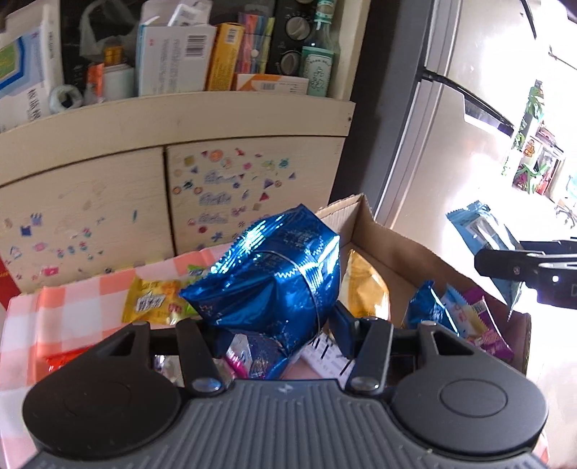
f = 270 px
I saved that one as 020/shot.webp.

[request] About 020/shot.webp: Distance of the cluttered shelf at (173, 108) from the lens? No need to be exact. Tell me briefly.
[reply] I'd say 242 mm.
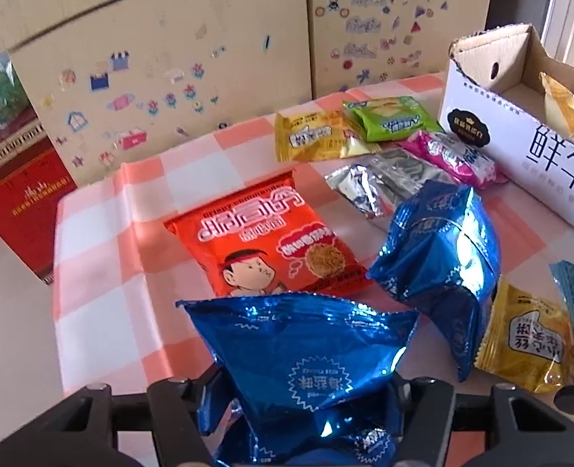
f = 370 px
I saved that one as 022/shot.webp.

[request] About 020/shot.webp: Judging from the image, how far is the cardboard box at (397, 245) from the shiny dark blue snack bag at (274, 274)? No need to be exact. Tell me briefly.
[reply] approx 285 mm
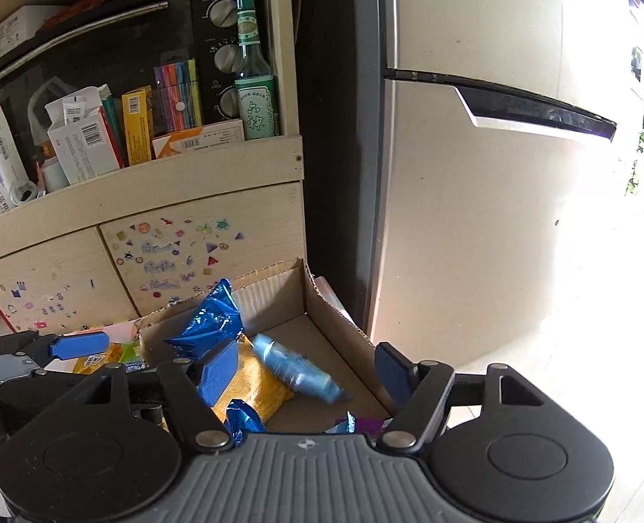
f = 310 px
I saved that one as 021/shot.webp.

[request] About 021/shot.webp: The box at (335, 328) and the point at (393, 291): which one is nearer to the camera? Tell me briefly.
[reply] The box at (335, 328), I think.
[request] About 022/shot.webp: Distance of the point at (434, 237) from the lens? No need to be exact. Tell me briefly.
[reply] The depth is 153 mm.
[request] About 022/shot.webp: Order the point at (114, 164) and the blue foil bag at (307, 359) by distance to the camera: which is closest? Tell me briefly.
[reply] The closer one is the blue foil bag at (307, 359).
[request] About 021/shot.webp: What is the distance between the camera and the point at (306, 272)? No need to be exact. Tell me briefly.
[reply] Close to 340 mm.
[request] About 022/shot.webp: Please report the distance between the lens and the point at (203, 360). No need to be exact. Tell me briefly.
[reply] I'd say 190 mm.
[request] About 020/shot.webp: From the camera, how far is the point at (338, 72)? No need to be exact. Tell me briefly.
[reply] I'd estimate 340 mm.
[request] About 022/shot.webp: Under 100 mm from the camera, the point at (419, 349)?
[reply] nope
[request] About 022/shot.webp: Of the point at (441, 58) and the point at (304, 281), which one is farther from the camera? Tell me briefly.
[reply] The point at (441, 58) lies farther out.
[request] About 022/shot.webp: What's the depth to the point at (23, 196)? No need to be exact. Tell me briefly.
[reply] Looks like 464 mm.
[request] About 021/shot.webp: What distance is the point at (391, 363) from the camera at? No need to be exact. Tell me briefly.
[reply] It's roughly 112 mm from the lens.
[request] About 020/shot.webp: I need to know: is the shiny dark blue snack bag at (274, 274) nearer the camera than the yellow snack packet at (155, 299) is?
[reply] yep
